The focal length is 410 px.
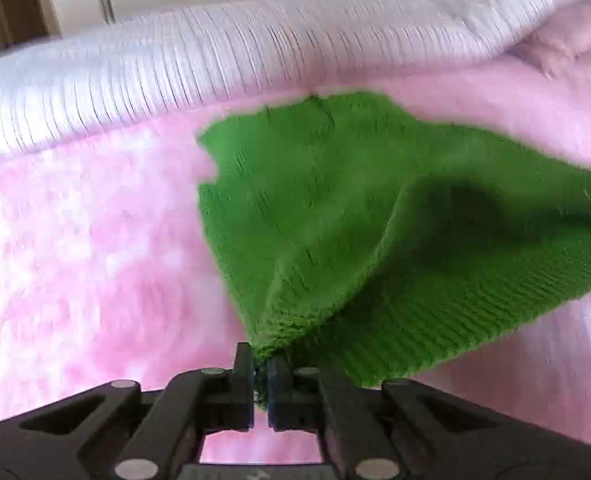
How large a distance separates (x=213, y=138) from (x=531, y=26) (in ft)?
2.462

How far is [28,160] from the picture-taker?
22.53 inches

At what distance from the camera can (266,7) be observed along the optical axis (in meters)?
0.697

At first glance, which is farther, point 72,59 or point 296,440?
point 72,59

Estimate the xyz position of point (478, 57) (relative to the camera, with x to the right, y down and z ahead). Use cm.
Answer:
(38.7, -37.7, 73.3)

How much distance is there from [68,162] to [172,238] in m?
0.290

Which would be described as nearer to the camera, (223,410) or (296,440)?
(223,410)

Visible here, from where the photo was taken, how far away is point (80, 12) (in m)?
1.333

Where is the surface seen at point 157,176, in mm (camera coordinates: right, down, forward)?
(-172, -81, 491)

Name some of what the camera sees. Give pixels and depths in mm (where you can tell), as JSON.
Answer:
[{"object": "green knit sweater", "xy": [376, 232]}, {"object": "pink blanket", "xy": [46, 259], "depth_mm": 387}]

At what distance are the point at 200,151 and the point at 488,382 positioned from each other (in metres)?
0.432

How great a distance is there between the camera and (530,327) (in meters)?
0.281

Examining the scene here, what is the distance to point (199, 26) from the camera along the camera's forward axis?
0.649 metres

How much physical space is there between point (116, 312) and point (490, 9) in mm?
879

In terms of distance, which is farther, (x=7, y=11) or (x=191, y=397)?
(x=7, y=11)

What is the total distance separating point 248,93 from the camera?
65.9 centimetres

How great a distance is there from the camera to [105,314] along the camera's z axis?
324 millimetres

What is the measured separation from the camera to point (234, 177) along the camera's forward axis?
43.8 centimetres
